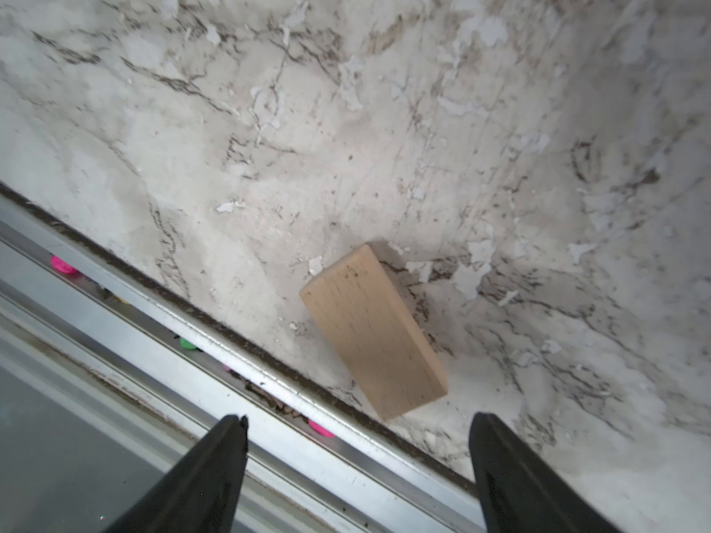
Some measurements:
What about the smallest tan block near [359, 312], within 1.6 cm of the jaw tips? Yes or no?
no
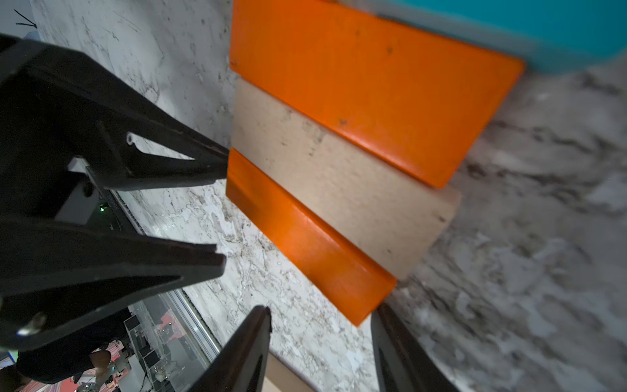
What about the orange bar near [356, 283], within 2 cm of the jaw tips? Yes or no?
no
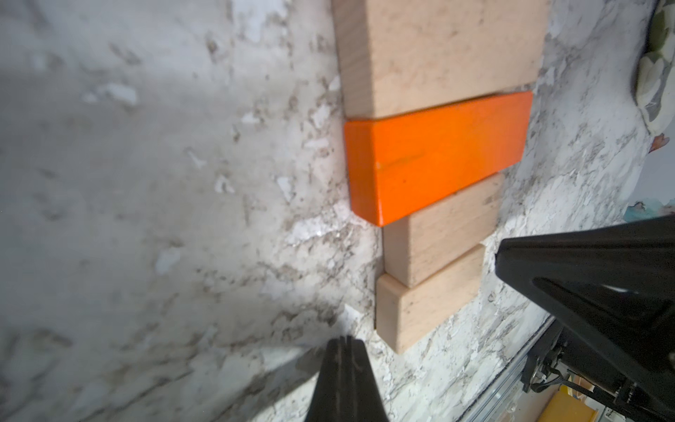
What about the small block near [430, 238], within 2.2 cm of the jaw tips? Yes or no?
no
